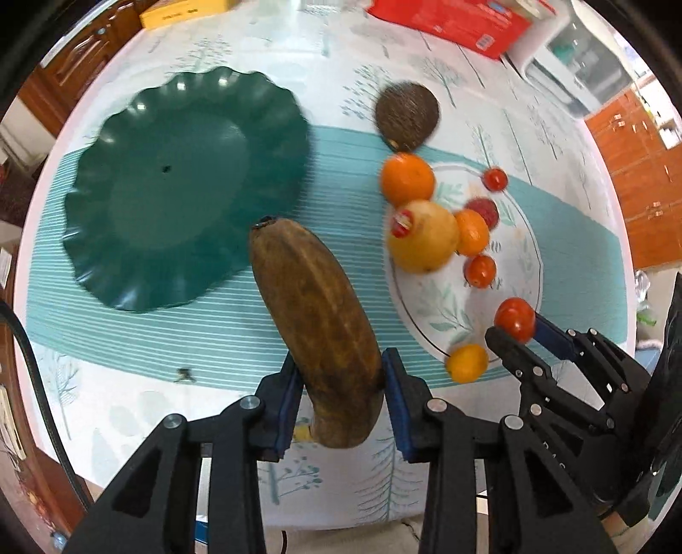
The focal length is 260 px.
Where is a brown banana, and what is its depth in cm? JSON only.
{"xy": [311, 301], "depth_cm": 8.6}
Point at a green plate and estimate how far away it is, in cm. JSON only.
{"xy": [209, 152], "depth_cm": 17.6}
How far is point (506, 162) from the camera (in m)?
0.245
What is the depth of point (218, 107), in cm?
17.9
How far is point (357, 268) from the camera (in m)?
0.191
